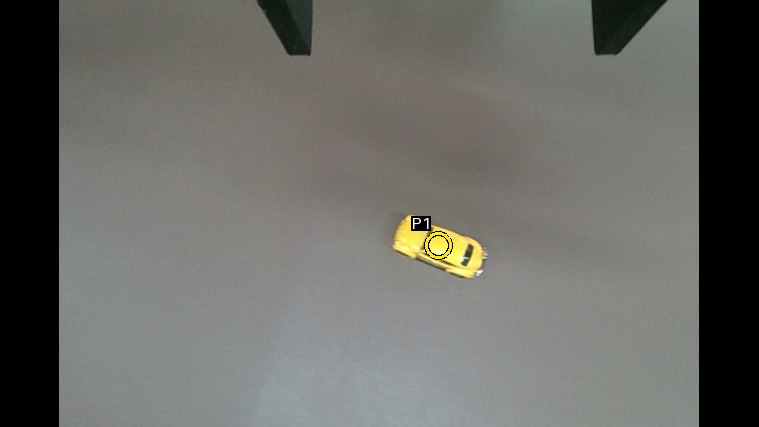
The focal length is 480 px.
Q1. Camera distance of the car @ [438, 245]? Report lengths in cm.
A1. Close to 53.8 cm.

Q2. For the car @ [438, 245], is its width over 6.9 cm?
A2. No

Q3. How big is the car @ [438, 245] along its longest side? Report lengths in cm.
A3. It comes to about 11.0 cm.

